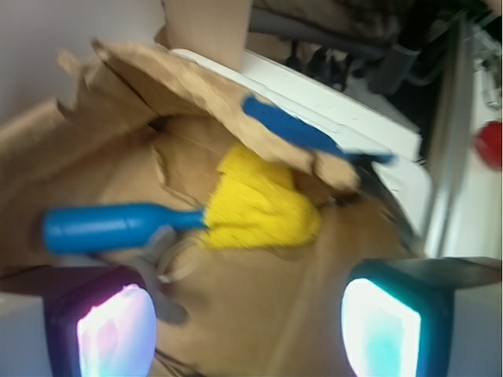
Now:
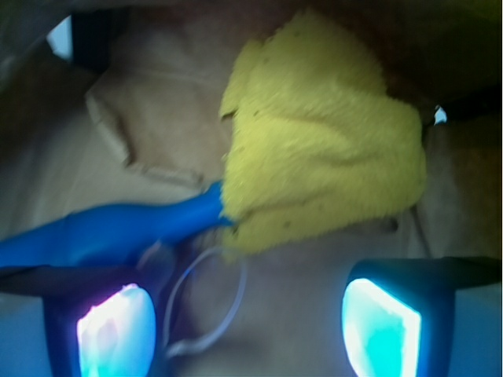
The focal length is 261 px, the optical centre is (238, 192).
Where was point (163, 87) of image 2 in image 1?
[191, 148]
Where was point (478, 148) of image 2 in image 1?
[343, 223]
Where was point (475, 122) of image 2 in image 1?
[344, 209]
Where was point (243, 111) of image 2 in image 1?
[226, 175]
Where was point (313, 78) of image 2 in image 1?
[260, 172]
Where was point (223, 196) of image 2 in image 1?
[206, 213]
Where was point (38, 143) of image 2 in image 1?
[115, 160]
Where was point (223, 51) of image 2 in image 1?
[228, 137]
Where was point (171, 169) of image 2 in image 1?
[184, 193]
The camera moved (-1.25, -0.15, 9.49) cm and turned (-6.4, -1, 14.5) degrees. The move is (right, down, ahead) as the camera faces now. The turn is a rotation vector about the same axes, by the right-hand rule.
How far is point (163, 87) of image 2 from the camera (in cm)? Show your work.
Same point in image 1: (191, 148)
Lens distortion: small
With the camera's turn undone = (191, 148) rotated by (6.4, 1, -14.5) degrees = (181, 131)
Disparity in y = 131 − 87 = 44 px
Pixels from centre = 131 − 192 = -61 px
Depth = (focal length × move down − pixels from centre × move ahead) / disparity = (261 × (-0.15) − (-61) × 9.49) / 44 = (-39.15 − (-578.89)) / 44 = 539.74 / 44 = 12.3 cm
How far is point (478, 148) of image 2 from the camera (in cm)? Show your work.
Same point in image 1: (343, 223)
Lens distortion: too large to triangulate
Depth by eye ≈ 9.2 cm
